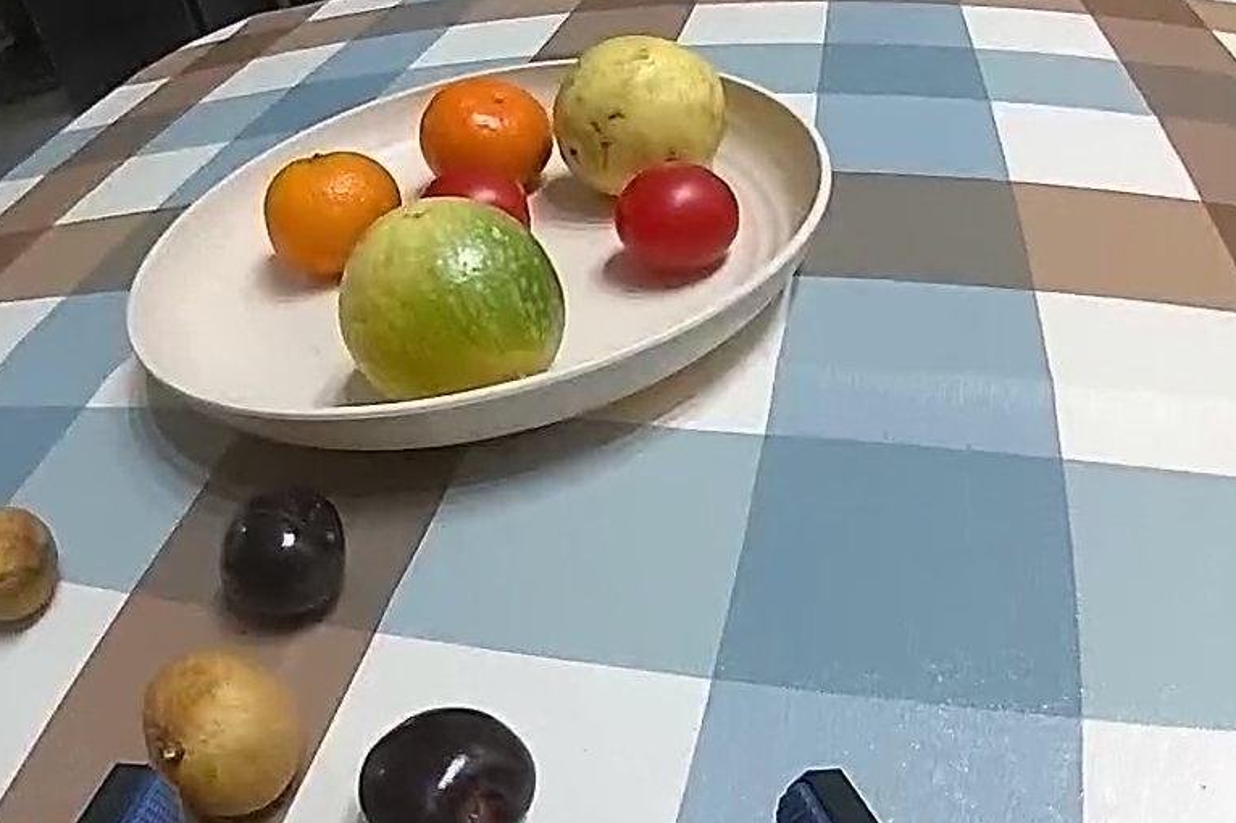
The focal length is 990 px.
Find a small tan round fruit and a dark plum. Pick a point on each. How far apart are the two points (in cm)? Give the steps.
Small tan round fruit: pixel (218, 725), depth ~ 16.2 cm
Dark plum: pixel (442, 783), depth ~ 15.1 cm
Offset across the image ~ 3.9 cm
Depth offset = 16.2 - 15.1 = 1.1 cm
Total distance = sqrt(offset across the image**2 + depth offset**2) = sqrt(3.9**2 + 1.1**2) = 4.1 cm
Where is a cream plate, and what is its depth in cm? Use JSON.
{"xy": [236, 331], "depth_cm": 29.1}
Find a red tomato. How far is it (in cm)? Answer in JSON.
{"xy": [675, 215], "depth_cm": 24.8}
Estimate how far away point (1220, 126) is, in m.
0.280
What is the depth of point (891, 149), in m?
0.303
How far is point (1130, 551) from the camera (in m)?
0.169
